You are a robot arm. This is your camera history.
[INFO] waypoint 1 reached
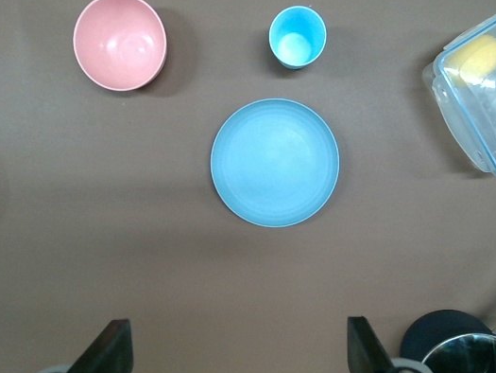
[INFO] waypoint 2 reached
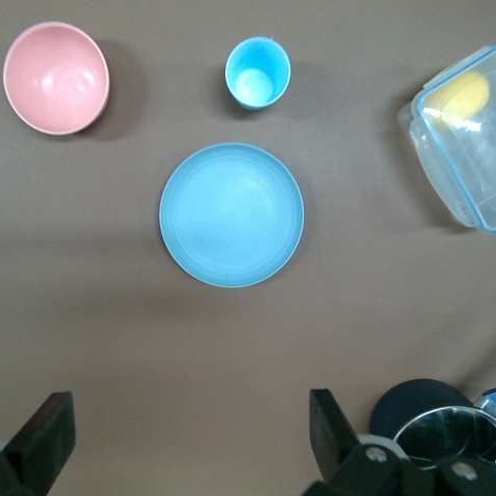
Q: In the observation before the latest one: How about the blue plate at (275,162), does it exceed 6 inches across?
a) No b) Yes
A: b
